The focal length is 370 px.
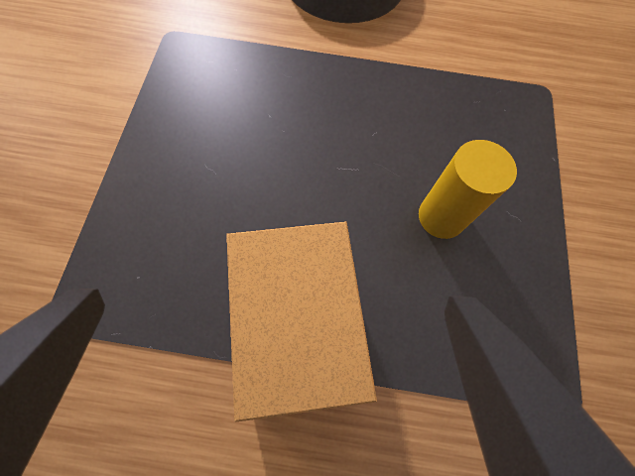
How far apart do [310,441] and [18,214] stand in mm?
240

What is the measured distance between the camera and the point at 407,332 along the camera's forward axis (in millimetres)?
228

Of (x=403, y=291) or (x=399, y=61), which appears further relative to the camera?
(x=399, y=61)

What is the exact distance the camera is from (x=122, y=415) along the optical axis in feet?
0.68

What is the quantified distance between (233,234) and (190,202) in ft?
0.28

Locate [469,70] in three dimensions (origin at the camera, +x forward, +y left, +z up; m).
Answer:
(0.310, -0.128, 0.140)

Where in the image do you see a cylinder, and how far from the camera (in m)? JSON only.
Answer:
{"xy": [466, 187], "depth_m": 0.194}

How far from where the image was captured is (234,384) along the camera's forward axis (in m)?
0.16

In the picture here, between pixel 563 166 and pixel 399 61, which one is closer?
pixel 563 166

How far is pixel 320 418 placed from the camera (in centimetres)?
21.0

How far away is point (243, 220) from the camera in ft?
0.82

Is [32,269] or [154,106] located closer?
[32,269]

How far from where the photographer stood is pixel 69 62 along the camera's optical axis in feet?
0.97

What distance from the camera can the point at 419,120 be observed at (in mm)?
287

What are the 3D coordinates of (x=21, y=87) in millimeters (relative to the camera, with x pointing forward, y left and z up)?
(285, 229, 116)

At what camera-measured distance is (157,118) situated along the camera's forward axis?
27.8cm

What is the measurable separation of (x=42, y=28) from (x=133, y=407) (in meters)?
0.32

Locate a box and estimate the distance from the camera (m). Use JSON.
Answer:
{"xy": [296, 322], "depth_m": 0.171}

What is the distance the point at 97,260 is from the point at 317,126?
0.585 ft
